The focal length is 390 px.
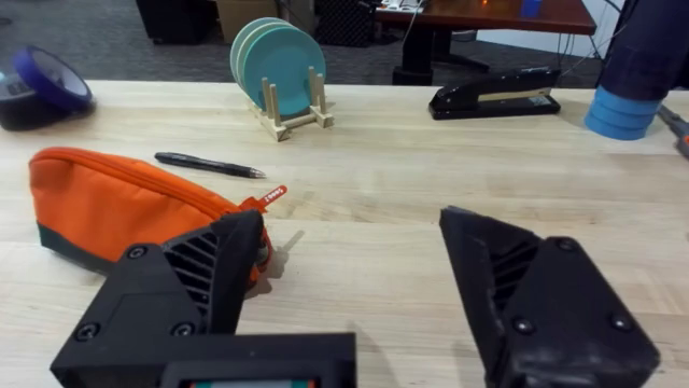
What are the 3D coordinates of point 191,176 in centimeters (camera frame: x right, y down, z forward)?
(-18.5, -1.4, 46.1)

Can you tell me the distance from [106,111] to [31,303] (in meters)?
0.342

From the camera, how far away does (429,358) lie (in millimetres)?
291

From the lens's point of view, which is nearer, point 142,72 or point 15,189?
point 15,189

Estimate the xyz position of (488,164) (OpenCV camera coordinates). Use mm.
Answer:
(166, -29, 473)

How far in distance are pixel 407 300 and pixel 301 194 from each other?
0.169 m

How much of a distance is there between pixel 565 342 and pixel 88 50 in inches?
153.48

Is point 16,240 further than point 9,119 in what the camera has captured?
No

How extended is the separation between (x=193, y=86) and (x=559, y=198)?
1.831 feet

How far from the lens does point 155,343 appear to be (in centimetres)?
10.4

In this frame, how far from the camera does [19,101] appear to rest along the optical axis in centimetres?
52.0

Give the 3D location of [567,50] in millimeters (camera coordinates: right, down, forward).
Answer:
(1561, -987, 2810)

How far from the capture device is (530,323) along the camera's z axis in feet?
0.360

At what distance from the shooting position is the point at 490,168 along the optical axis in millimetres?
465

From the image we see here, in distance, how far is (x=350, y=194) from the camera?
432mm

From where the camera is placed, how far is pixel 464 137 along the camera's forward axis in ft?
1.697

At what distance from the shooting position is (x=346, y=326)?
1.024 feet

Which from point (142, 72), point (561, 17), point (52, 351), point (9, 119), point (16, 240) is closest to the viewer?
point (52, 351)

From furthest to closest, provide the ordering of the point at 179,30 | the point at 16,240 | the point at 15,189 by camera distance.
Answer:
the point at 179,30 > the point at 15,189 > the point at 16,240

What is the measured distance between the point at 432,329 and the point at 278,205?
20.3 centimetres

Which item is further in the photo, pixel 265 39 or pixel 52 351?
pixel 265 39

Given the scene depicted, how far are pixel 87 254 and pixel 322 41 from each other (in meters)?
3.078

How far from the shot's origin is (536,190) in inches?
17.10
